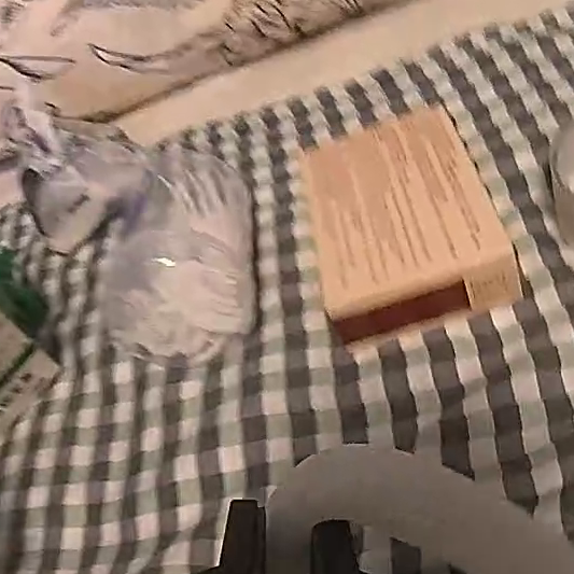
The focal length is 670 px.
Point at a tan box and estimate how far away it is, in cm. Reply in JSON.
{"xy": [409, 221], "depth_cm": 25.3}
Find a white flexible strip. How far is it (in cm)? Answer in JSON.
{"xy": [458, 522], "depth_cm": 12.7}
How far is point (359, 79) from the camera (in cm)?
38.6
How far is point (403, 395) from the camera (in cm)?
24.3
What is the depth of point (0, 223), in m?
0.436
